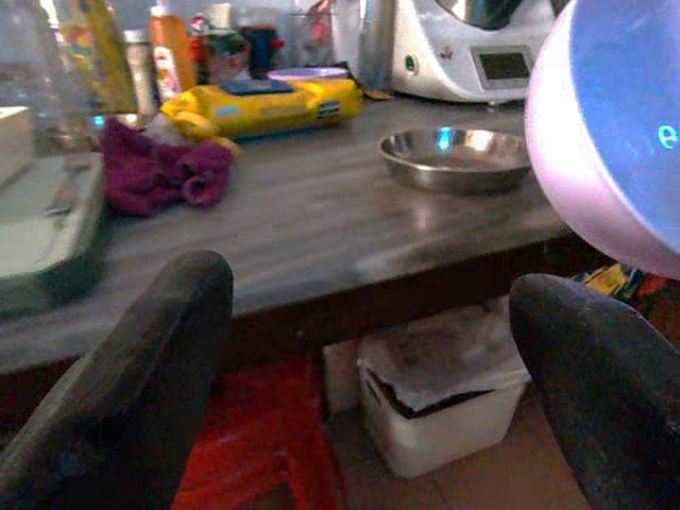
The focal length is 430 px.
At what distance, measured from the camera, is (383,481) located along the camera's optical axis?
0.880 metres

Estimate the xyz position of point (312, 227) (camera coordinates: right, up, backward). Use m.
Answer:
(-0.023, 0.019, -0.328)

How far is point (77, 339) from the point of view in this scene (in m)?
0.223

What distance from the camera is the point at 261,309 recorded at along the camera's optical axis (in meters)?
0.255

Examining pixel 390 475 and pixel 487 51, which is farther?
pixel 390 475

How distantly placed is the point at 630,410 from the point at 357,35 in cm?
92.8

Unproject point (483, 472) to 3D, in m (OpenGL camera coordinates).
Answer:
(0.296, -0.463, -0.901)

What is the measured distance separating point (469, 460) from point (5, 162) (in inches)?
37.37

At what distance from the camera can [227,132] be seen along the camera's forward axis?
537 millimetres

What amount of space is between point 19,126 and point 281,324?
1.190ft

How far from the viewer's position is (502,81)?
29.30 inches

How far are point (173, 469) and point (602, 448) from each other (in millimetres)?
70

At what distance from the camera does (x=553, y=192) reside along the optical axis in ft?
0.570

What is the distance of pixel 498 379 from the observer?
82.8cm

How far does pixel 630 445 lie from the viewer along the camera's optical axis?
64mm

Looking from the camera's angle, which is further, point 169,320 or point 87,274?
point 87,274

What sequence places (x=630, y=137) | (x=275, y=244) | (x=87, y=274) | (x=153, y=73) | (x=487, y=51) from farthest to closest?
1. (x=487, y=51)
2. (x=153, y=73)
3. (x=275, y=244)
4. (x=87, y=274)
5. (x=630, y=137)
